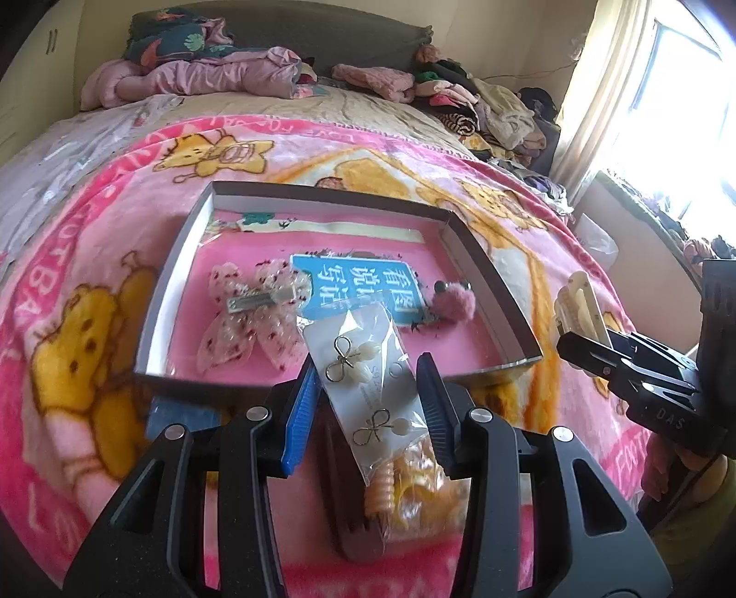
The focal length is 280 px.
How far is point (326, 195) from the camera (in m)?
0.310
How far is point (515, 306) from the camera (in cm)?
25.1
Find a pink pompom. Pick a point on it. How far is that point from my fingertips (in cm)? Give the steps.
Where the fingertips would meet: at (366, 367), depth ≈ 13.1 cm
Pink pompom: at (453, 304), depth ≈ 23.8 cm
Ahead = object depth − fingertip depth = 23.8 − 13.1 = 10.7 cm
Right of the fingertips ≈ 7.5 cm
Down from the fingertips ≈ -2.5 cm
Total distance = √(ahead² + right² + down²) = √(10.7² + 7.5² + (-2.5)²) = 13.3 cm
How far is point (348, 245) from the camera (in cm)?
30.2
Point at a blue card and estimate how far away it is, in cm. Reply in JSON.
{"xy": [338, 279], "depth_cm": 25.7}
